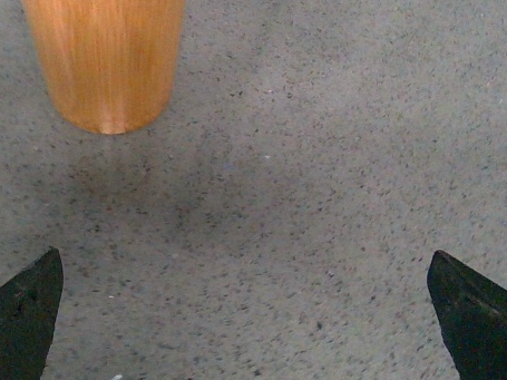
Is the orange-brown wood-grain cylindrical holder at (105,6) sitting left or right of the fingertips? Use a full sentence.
Measured against the claw, the orange-brown wood-grain cylindrical holder lies left.
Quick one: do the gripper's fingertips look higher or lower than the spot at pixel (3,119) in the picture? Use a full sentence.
In the picture, the gripper's fingertips appear lower than the spot at pixel (3,119).
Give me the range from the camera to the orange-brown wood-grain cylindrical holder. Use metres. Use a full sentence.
The camera's distance to the orange-brown wood-grain cylindrical holder comes out to 0.180 metres.
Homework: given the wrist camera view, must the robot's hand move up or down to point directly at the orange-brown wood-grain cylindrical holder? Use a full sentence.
For the jaws to point directly at the orange-brown wood-grain cylindrical holder, the camera frame direction is up.
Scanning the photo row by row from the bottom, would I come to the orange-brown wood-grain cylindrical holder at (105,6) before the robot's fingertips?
No.
